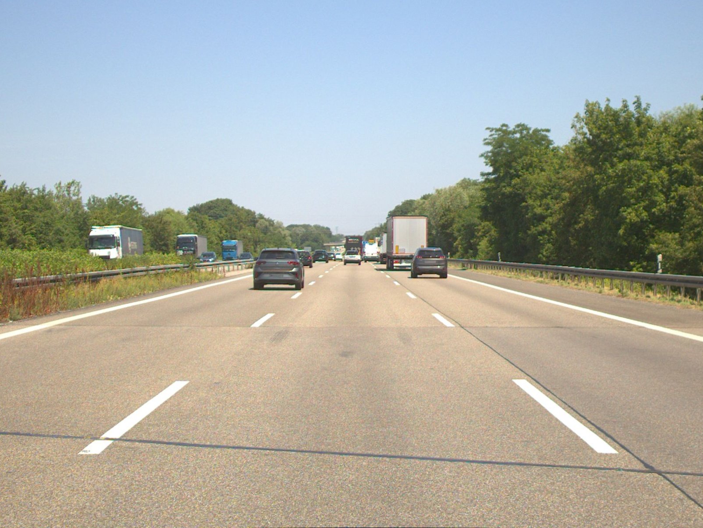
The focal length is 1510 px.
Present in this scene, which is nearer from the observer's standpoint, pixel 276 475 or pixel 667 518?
pixel 667 518

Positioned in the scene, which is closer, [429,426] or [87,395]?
[429,426]

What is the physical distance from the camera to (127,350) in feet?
68.3

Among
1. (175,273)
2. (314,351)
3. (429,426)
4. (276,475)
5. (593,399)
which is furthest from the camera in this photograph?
(175,273)

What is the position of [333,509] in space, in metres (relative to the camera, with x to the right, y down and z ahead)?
(-0.10, 1.37, 8.47)

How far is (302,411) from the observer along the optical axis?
1351 cm

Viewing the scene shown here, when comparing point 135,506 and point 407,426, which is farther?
point 407,426

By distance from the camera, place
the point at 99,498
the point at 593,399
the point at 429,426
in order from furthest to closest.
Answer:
the point at 593,399
the point at 429,426
the point at 99,498

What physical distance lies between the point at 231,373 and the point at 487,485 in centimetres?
837

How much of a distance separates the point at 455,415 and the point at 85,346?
10.2 metres

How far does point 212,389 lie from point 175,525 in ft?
23.9

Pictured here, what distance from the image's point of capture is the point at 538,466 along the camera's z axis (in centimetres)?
1022

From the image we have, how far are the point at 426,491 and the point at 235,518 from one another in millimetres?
1322

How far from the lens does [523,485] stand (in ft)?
30.8

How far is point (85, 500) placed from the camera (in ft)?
28.9

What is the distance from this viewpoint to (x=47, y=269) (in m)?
34.0

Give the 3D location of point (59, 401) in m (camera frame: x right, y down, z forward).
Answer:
(-2.79, 1.31, 14.42)

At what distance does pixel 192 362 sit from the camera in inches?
754

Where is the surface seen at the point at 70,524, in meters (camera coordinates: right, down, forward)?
(-1.50, 1.38, 8.06)

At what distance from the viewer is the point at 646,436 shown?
467 inches

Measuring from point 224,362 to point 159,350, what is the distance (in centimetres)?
205

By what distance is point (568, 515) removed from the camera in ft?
27.7

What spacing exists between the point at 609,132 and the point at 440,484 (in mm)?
68394
